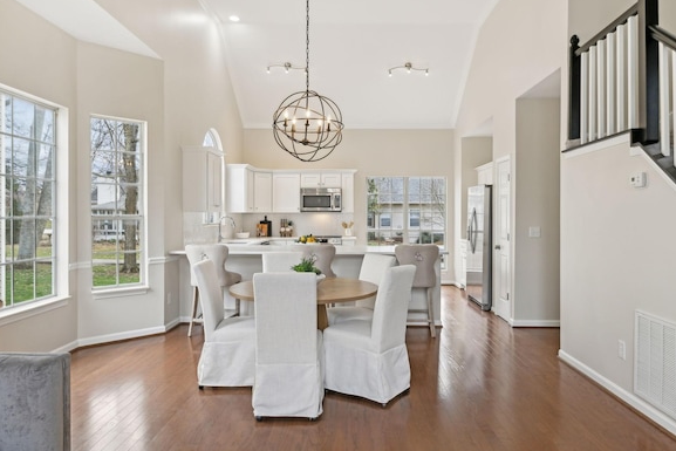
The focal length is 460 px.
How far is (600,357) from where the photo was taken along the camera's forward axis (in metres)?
3.51

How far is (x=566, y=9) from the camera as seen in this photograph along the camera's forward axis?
412 cm

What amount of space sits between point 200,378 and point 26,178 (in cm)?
235

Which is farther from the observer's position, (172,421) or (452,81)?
(452,81)

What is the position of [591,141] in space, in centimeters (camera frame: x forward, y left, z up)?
(370, -207, 69)

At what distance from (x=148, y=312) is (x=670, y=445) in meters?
4.66

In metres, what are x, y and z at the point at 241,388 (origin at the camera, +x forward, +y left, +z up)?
(3.49, 0.73, -1.24)

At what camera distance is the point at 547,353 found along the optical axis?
14.2 ft

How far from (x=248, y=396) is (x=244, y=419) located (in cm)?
39

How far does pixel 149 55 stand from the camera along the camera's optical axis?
488 cm

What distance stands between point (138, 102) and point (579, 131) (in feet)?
14.4

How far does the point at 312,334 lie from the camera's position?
2.95m

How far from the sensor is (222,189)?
6.39m

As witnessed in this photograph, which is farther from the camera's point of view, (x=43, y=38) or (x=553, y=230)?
(x=553, y=230)

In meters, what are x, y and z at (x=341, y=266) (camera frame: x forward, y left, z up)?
(5.46, -0.04, -0.49)

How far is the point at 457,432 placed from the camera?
109 inches

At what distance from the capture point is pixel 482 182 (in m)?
7.46

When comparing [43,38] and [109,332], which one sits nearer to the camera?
[43,38]

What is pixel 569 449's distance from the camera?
2554mm

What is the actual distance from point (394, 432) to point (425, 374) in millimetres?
1095

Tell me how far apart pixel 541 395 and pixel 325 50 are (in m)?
5.86

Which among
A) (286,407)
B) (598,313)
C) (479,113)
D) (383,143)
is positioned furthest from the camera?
(383,143)

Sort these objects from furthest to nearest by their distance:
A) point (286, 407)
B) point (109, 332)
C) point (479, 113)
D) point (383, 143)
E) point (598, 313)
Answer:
point (383, 143)
point (479, 113)
point (109, 332)
point (598, 313)
point (286, 407)
